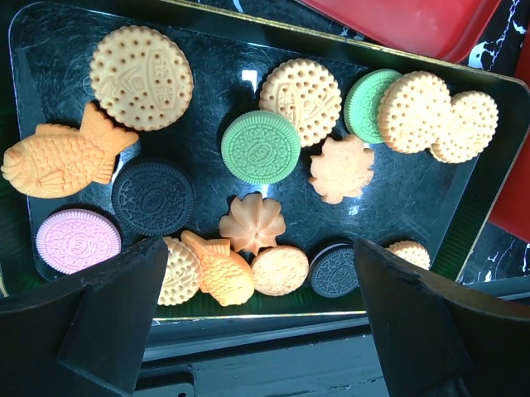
I need to center on the tray @ (x=409, y=202). Shift left or right? Answer: right
The tan shell-shaped cookie @ (x=252, y=223) within 1.7 inches of the fingers' ends? Return a boolean. Answer: False
How much more must the gripper move forward for its fingers to be level with the tray @ (x=409, y=202)? Answer in inches. Digits only. Answer: 2.9
